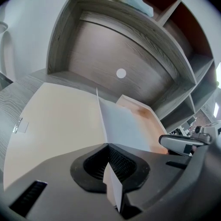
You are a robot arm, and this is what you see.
Going by depth from the camera, is pixel x=164, y=92 the nearer one relative to pixel x=163, y=133?
Answer:
no
Going by depth from the camera, is the paper at pixel x=123, y=125 the nearer one relative to pixel x=125, y=82?
Answer:
yes
Going by depth from the camera, is pixel x=140, y=134 the nearer one relative to pixel x=60, y=92?
Answer:
no
Going by depth from the camera, is pixel x=75, y=108 the nearer one relative to pixel x=65, y=73?
Answer:
yes
Estimate the real-world distance between pixel x=140, y=134 and the paper at pixel x=123, y=125. In inches, please.
Answer:
I'd say 3.3 inches.
